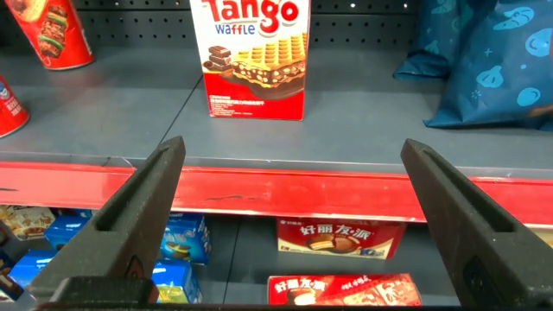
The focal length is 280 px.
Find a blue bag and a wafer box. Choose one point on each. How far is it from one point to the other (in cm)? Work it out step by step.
Blue bag: pixel (498, 94), depth ~ 24.4 cm
Wafer box: pixel (252, 31), depth ~ 25.6 cm
Offset in the image plane ~ 22.3 cm
Depth offset = 25.6 - 24.4 = 1.2 cm
Straight-line distance = sqrt(offset in the image plane**2 + depth offset**2) = sqrt(22.3**2 + 1.2**2) = 22.3 cm
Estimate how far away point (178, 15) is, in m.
0.47
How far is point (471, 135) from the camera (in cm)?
27.3
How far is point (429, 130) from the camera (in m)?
0.28
